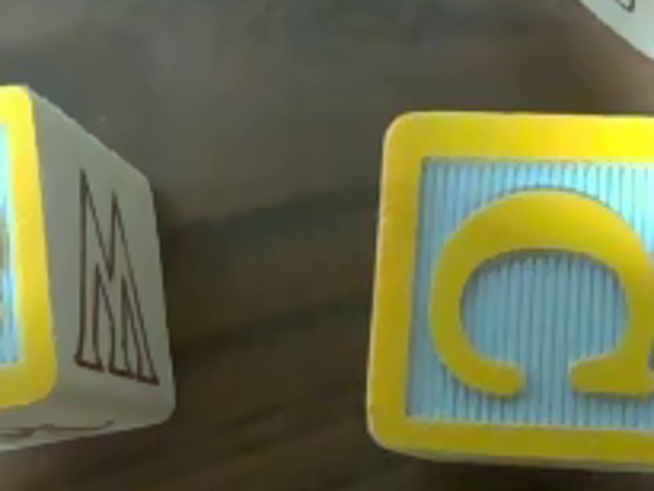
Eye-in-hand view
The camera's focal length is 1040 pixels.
[request] For this image, determine the depth of point (212,263).
A: 0.08 meters
B: 0.12 meters
[reply] B
[request] How far into the scene is point (269,224), counting from the camera?
A: 0.09 meters
B: 0.06 meters
C: 0.12 meters
[reply] C
[request] distance from camera to point (591,109)?
A: 0.07 meters
B: 0.12 meters
C: 0.20 meters
D: 0.04 meters
[reply] B
[request] I'd like the distance from the camera to point (59,52).
A: 0.13 meters
B: 0.08 meters
C: 0.05 meters
[reply] A
[request] How far is point (14,202) from where the picture was taken?
A: 0.04 meters
B: 0.06 meters
C: 0.10 meters
[reply] C
[request] Which of point (403,97) or point (563,381) is the shorter distance from the camera?
A: point (403,97)
B: point (563,381)
[reply] B
